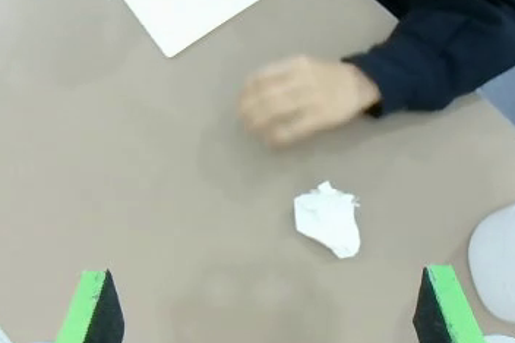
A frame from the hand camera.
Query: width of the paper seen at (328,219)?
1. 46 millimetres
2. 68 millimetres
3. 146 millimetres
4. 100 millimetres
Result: 2
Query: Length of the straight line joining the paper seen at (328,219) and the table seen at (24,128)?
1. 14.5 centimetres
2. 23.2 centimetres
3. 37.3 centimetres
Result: 3
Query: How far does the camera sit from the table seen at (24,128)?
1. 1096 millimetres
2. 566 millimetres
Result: 2
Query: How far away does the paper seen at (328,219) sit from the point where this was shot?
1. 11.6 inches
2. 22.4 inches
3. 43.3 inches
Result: 2
